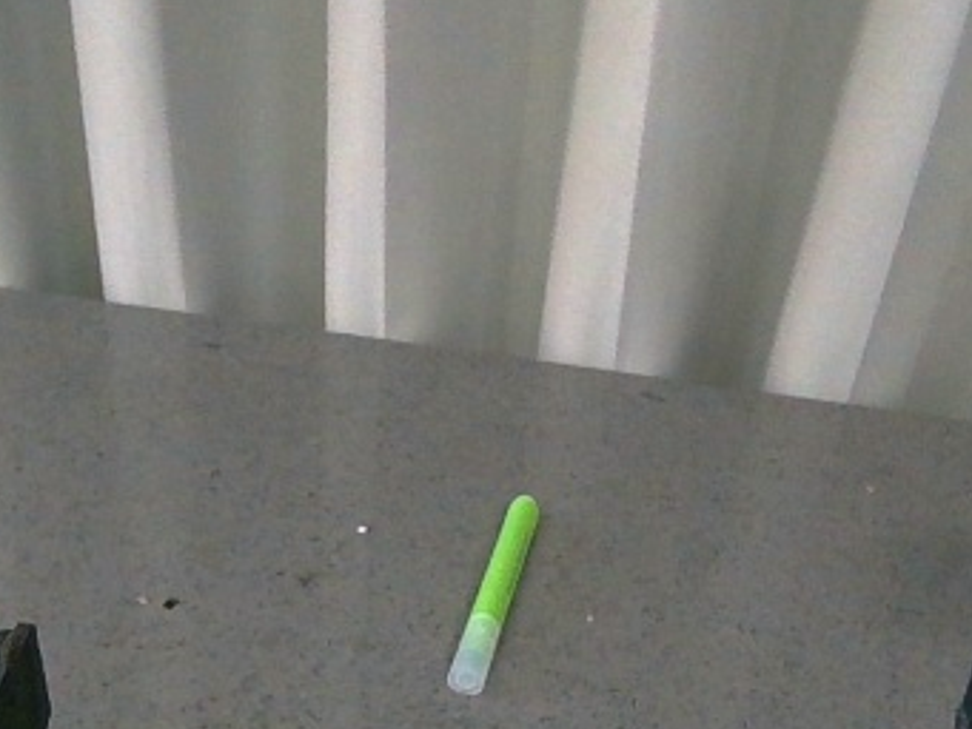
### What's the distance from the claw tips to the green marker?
40.3 centimeters

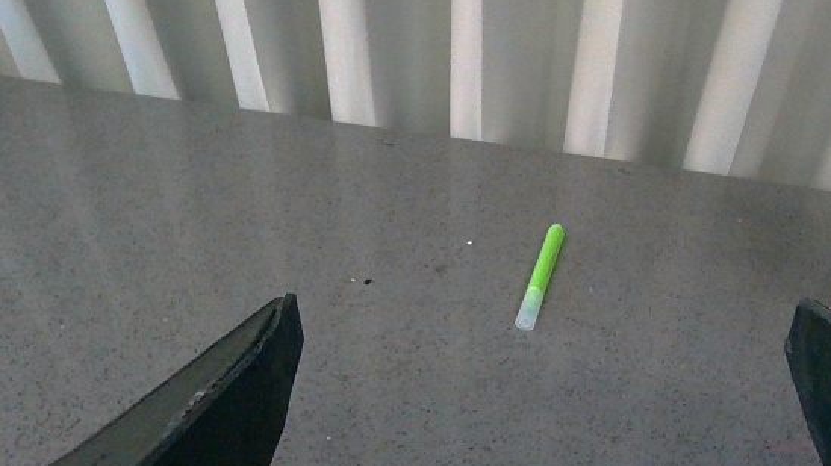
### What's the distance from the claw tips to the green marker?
39.4 centimeters

